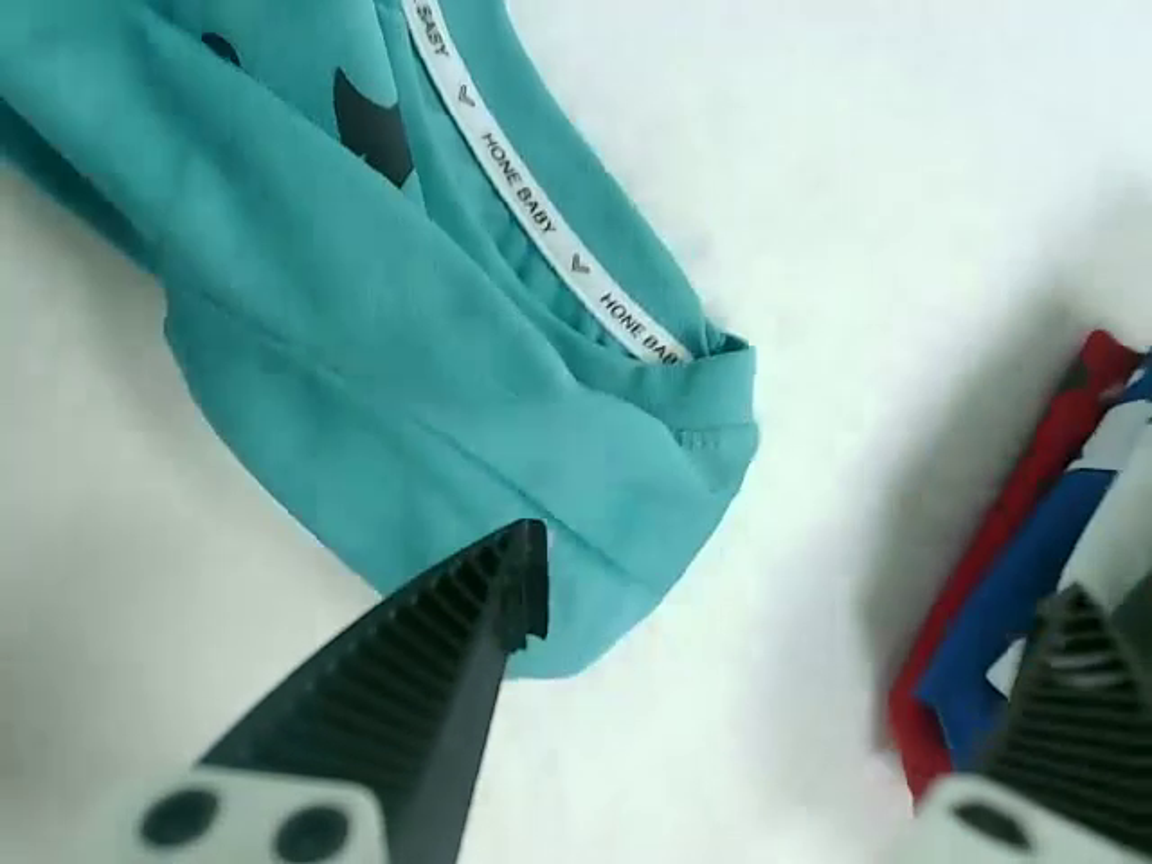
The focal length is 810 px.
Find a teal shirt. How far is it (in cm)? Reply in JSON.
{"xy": [378, 337], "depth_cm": 18.9}
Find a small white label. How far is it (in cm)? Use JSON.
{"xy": [578, 269], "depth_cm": 20.6}
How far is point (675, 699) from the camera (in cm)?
21.5
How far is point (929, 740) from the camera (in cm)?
20.4
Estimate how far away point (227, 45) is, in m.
0.189
